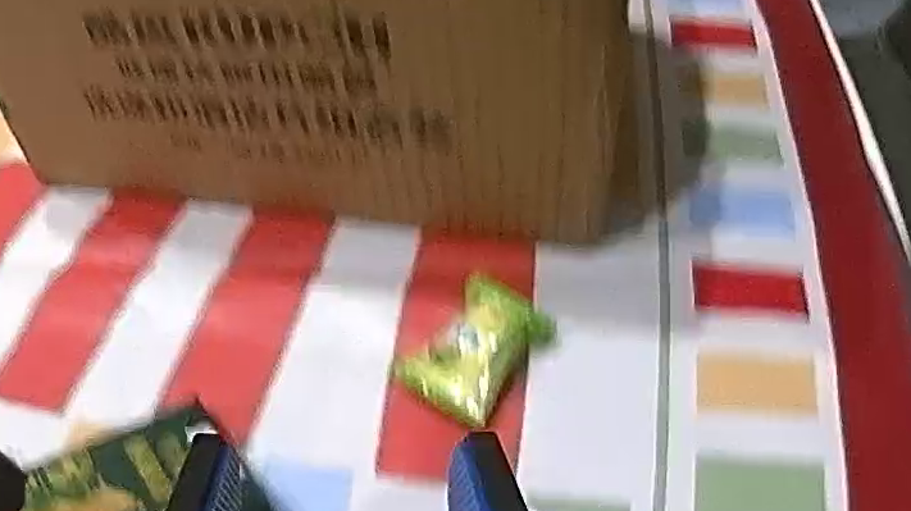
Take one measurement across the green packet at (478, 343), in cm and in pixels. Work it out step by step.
Actual size ≈ 4.3 cm
Edges: (431, 405), (518, 293)
Size in pixels = sqrt((518 - 431)^2 + (405 - 293)^2) = 142 px
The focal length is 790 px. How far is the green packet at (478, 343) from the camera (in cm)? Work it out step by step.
Distance = focal length * actual size / size in pixels = 790 * 4.3 / 142 = 23.9 cm
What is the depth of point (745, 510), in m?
0.192
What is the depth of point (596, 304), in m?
0.248
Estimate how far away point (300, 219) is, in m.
0.293
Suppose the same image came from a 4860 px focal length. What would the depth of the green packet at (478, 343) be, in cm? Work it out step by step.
Distance = focal length * actual size / size in pixels = 4860 * 4.3 / 142 = 147.2 cm
